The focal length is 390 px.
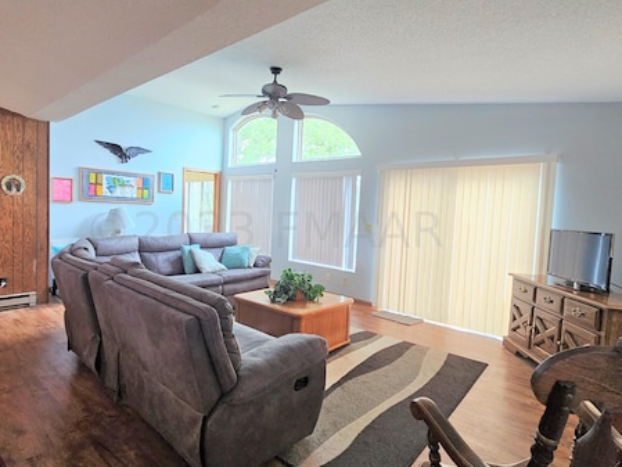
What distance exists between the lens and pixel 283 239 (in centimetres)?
645

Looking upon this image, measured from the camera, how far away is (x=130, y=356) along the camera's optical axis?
2154mm

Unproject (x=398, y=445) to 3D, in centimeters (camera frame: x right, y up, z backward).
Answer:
(46, -116, -223)

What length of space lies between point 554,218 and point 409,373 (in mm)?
2214

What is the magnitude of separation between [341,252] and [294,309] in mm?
2512

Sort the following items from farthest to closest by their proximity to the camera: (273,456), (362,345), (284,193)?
(284,193)
(362,345)
(273,456)

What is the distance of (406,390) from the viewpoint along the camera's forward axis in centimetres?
291

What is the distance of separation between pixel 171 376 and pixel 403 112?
4340 millimetres

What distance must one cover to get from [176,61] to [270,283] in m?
3.98

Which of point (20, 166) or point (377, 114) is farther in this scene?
point (377, 114)

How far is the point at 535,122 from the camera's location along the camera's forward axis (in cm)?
417

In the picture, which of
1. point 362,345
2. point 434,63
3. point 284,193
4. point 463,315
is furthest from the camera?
point 284,193

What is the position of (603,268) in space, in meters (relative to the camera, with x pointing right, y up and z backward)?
(2.24, -0.27, -3.34)

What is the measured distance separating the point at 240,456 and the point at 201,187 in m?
5.78

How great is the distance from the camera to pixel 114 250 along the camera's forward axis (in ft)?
14.8

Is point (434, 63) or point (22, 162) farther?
point (22, 162)

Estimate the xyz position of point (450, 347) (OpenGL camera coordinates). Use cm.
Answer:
(132, -110, -397)

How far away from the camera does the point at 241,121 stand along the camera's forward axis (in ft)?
22.4

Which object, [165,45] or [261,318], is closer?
[165,45]

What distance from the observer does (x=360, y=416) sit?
2.49 meters

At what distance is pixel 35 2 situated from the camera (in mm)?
1735

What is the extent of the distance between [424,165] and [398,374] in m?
2.63

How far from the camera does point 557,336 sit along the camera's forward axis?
3370 millimetres
